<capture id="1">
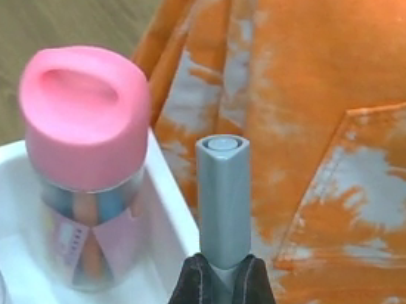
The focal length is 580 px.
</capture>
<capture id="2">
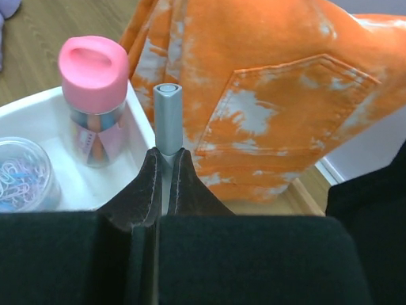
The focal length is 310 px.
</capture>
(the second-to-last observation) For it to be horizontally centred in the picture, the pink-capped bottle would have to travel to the right.
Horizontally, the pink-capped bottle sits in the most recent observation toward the left.
